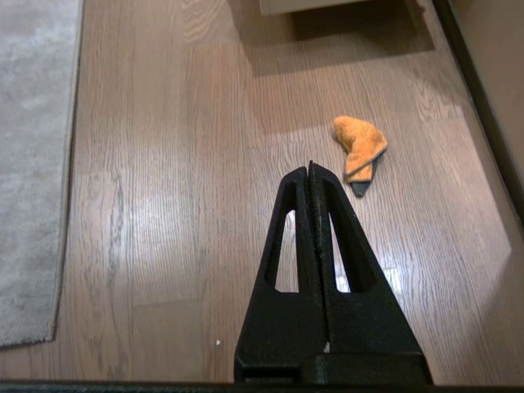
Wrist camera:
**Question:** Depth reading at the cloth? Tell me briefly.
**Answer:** Depth: 700 millimeters.

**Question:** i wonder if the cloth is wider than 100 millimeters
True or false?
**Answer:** false

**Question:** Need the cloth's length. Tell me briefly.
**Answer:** I'd say 132 millimeters.

